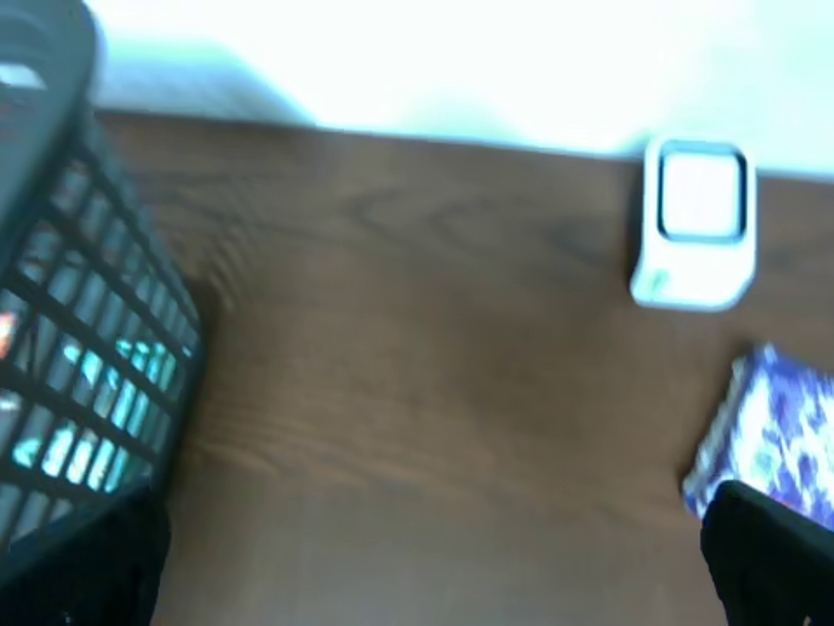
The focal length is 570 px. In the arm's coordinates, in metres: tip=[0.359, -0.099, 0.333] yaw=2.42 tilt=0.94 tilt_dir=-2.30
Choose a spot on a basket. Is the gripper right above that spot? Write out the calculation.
Basket: at (65, 331)
Spot straight below the gripper: (423, 588)
Offset right in the image ≈ -0.175 m
Offset up in the image ≈ 0.104 m
Image right, in the arm's axes = (cos(yaw), sin(yaw)) = (cos(2.42), sin(2.42)) = (-0.751, 0.661)
Image up, in the arm's axes = (-sin(yaw), cos(yaw)) = (-0.661, -0.751)
Move = offset right × image right + offset up × image up = -0.175 × (-0.751, 0.661) + 0.104 × (-0.661, -0.751) = (0.063, -0.194) m
Target = tip + move = (0.359, -0.099) + (0.063, -0.194) = (0.422, -0.293) m
Length of the move = √(0.063² + (-0.194)²) = 0.204 m
Lined up (within 0.02 m)? 0.204 ≥ 0.02, so no
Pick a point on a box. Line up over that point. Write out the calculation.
Box: at (819, 456)
Spot straight below the gripper: (423, 588)
Offset right in the image ≈ 0.262 m
Offset up in the image ≈ 0.076 m
Image right, in the arm's axes = (cos(yaw), sin(yaw)) = (cos(2.42), sin(2.42)) = (-0.751, 0.661)
Image up, in the arm's axes = (-sin(yaw), cos(yaw)) = (-0.661, -0.751)
Move = offset right × image right + offset up × image up = 0.262 × (-0.751, 0.661) + 0.076 × (-0.661, -0.751) = (-0.247, 0.116) m
Target = tip + move = (0.359, -0.099) + (-0.247, 0.116) = (0.112, 0.017) m
Length of the move = √((-0.247)² + 0.116²) = 0.273 m
Lined up before the move (within 0.02 m)? 0.273 ≥ 0.02, so no
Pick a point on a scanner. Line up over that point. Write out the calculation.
Scanner: at (692, 223)
Spot straight below the gripper: (423, 588)
Offset right in the image ≈ 0.211 m
Offset up in the image ≈ 0.257 m
Image right, in the arm's axes = (cos(yaw), sin(yaw)) = (cos(2.42), sin(2.42)) = (-0.751, 0.661)
Image up, in the arm's axes = (-sin(yaw), cos(yaw)) = (-0.661, -0.751)
Move = offset right × image right + offset up × image up = 0.211 × (-0.751, 0.661) + 0.257 × (-0.661, -0.751) = (-0.328, -0.054) m
Target = tip + move = (0.359, -0.099) + (-0.328, -0.054) = (0.031, -0.153) m
Length of the move = √((-0.328)² + (-0.054)²) = 0.332 m
Lined up before the move (within 0.02 m)? 0.332 ≥ 0.02, so no
